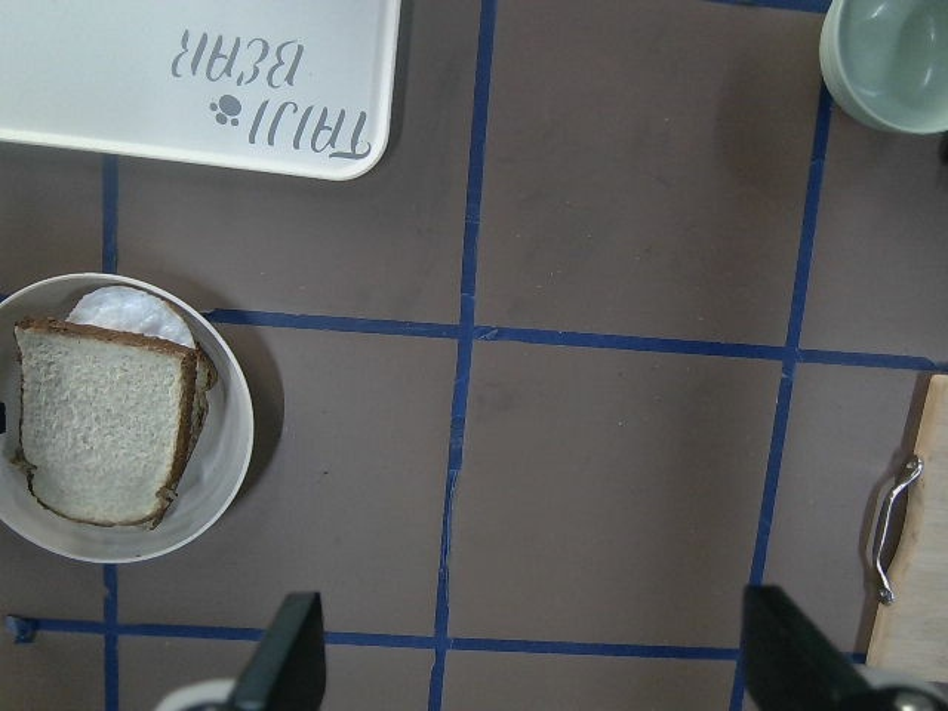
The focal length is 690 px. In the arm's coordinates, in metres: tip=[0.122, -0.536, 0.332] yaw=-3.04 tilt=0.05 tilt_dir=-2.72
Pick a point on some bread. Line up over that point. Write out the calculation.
Bread: at (113, 403)
Where the gripper would land: (474, 390)
Offset right in the picture ≈ -0.240 m
Offset up in the picture ≈ 0.004 m
Picture right, in the arm's axes = (cos(yaw), sin(yaw)) = (cos(-3.04), sin(-3.04)) = (-0.995, -0.101)
Picture up, in the arm's axes = (-sin(yaw), cos(yaw)) = (0.101, -0.995)
Move = offset right · picture right + offset up · picture up = -0.240 · (-0.995, -0.101) + 0.004 · (0.101, -0.995) = (0.239, 0.020) m
New position = tip + move = (0.122, -0.536) + (0.239, 0.020) = (0.361, -0.516) m
Distance to move = √(0.239² + 0.020²) = 0.240 m
Lined up already (within 0.02 m)? 0.240 ≥ 0.02, so no
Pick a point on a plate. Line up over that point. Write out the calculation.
Plate: at (212, 477)
Where the gripper would land: (474, 390)
Offset right in the picture ≈ -0.192 m
Offset up in the picture ≈ -0.058 m
Picture right, in the arm's axes = (cos(yaw), sin(yaw)) = (cos(-3.04), sin(-3.04)) = (-0.995, -0.101)
Picture up, in the arm's axes = (-sin(yaw), cos(yaw)) = (0.101, -0.995)
Move = offset right · picture right + offset up · picture up = -0.192 · (-0.995, -0.101) + (-0.058) · (0.101, -0.995) = (0.185, 0.077) m
New position = tip + move = (0.122, -0.536) + (0.185, 0.077) = (0.307, -0.459) m
Distance to move = √(0.185² + 0.077²) = 0.200 m
Lined up already (within 0.02 m)? 0.200 ≥ 0.02, so no
